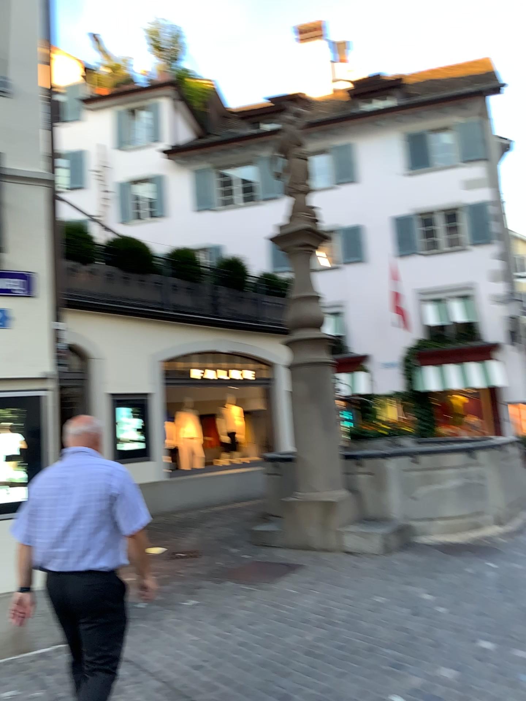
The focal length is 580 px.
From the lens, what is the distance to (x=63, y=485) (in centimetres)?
274

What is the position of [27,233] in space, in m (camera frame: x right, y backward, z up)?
(-1.90, -4.72, 0.90)

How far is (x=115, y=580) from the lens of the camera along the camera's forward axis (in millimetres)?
2793

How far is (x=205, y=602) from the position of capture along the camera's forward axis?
15.5 ft

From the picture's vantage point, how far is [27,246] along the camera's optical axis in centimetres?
472

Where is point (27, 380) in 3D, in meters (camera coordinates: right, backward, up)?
(-1.84, -4.56, -0.30)

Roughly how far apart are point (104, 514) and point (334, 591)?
273 cm

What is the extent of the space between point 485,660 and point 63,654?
9.14 ft

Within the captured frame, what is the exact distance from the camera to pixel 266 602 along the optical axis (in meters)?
4.63

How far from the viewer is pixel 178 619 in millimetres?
4438

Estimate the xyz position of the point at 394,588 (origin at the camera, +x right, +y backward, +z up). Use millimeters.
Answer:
(1090, -4773, -2019)

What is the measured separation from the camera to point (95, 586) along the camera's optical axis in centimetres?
269

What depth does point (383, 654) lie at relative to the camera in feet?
12.0

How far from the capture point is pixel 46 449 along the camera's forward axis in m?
4.69
